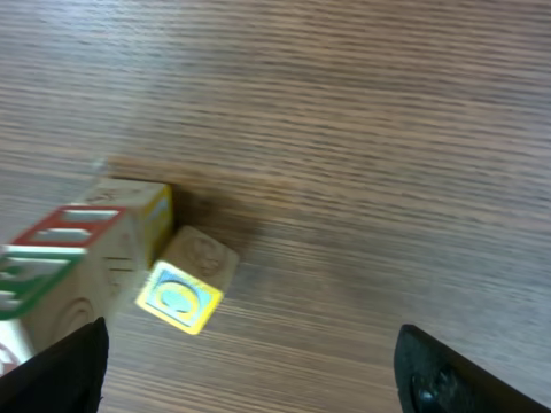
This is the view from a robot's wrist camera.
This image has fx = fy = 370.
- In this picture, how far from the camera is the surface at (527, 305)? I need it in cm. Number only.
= 16.8
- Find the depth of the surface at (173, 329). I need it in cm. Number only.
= 20.2
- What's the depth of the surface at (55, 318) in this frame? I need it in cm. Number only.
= 9.5
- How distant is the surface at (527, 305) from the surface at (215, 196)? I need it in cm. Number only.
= 14.5
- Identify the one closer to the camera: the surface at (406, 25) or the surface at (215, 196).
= surface at (406, 25)
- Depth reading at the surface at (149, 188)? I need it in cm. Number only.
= 15.5
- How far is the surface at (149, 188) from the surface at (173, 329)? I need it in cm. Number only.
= 8.9
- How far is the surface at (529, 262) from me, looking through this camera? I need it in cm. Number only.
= 15.9
